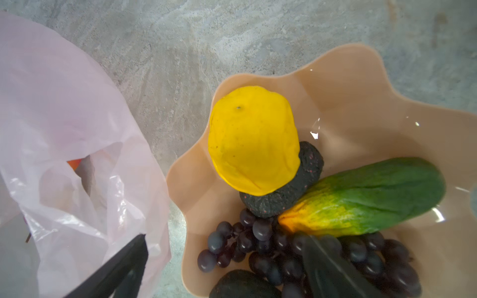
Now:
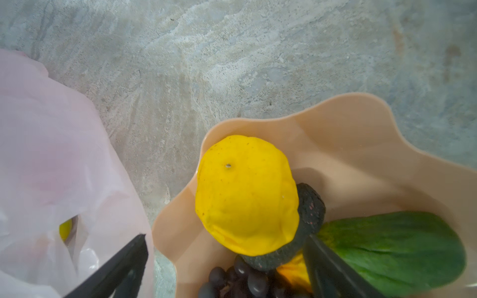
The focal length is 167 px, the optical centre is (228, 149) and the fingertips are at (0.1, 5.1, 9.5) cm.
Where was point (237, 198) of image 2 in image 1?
[247, 130]
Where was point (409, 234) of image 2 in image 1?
[397, 169]
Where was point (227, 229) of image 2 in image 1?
[238, 158]
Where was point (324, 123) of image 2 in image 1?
[324, 78]
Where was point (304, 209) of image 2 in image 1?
[304, 158]
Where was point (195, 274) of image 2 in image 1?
[204, 227]
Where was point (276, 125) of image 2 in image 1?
[280, 83]
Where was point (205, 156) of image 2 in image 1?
[217, 104]
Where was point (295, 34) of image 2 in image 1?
[297, 7]
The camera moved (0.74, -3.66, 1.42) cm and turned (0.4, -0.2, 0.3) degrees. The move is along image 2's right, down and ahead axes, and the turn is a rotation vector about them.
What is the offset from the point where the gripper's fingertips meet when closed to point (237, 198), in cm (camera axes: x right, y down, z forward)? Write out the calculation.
In image 1: (247, 130)
Lens distortion: small
Corrected for the turn = (247, 130) rotated by (-0.4, 0.2, -0.3) degrees = (247, 131)
Parallax in y = 131 - 198 = -67 px
Pixels from centre = 131 - 149 = -18 px
Depth = (focal length * move down - pixels from centre * move ahead) / parallax = (167 * (-3.66) - (-18) * 1.42) / (-67) = (-611.22 - (-25.56)) / (-67) = -585.66 / (-67) = 8.7 cm
Right of the camera ≈ 0.5 cm
Down from the camera ≈ 2.4 cm
From the fingertips = (right, down, depth) - fingertips = (0.5, 2.4, 8.7) - (0.1, 5.1, 9.5) = (0.4, -2.7, -0.8) cm
Would closing now pinch that exact spot? no
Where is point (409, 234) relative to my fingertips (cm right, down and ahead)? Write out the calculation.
In image 1: (397, 169)
Lens distortion: small
Corrected for the turn = (397, 169) rotated by (-0.4, 0.2, -0.3) degrees = (398, 169)
Parallax in y = 169 - 234 = -65 px
Pixels from centre = 169 - 149 = 20 px
Depth = (focal length * move down - pixels from centre * move ahead) / parallax = (167 * (-3.66) - 20 * 1.42) / (-65) = (-611.22 - 28.4) / (-65) = -639.62 / (-65) = 9.8 cm
Right of the camera ≈ 10.7 cm
Down from the camera ≈ 4.7 cm
From the fingertips = (right, down, depth) - fingertips = (10.7, 4.7, 9.8) - (0.1, 5.1, 9.5) = (10.6, -0.4, 0.3) cm
Would closing now pinch that exact spot? no
